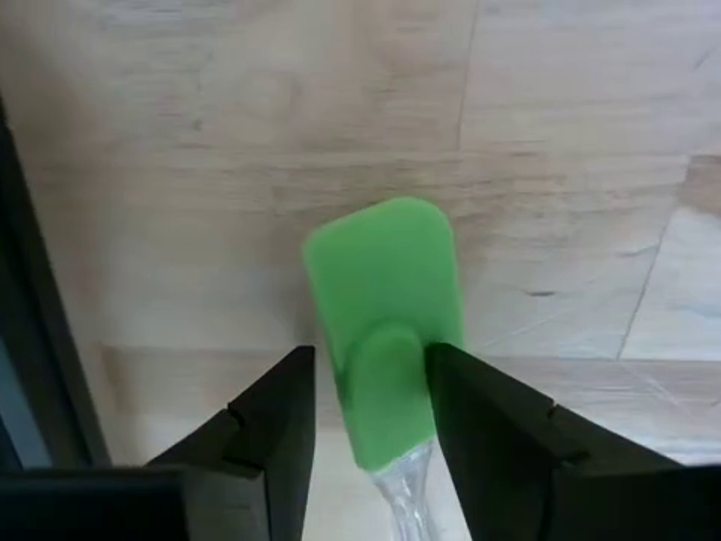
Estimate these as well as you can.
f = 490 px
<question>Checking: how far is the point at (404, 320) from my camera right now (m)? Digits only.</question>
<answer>0.105</answer>
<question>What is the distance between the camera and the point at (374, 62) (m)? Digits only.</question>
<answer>0.087</answer>
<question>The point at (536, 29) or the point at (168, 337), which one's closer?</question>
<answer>point at (536, 29)</answer>
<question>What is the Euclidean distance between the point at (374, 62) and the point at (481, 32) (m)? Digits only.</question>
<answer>0.018</answer>
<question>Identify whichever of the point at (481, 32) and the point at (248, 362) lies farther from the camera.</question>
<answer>point at (248, 362)</answer>
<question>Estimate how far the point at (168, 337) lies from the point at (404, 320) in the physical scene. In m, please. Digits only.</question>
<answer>0.060</answer>
